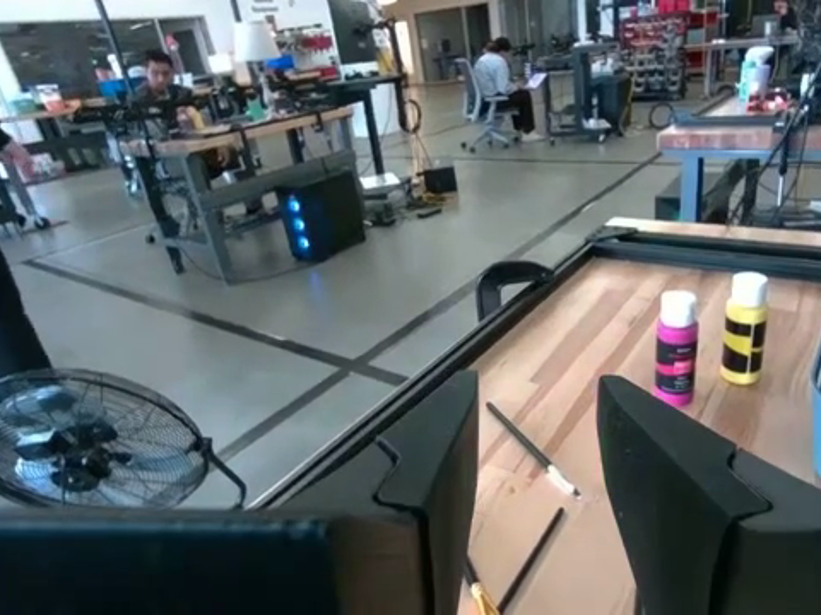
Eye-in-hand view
Input: Where would you grab the small magenta bottle at x=678, y=323, its left or right side, to pull it out toward the nearest side edge of the image?
a) right
b) left
Output: a
Input: Would the small magenta bottle at x=678, y=323 be cut away before the middle if you cropped the photo bit by bit from its left side?
a) yes
b) no
Output: b
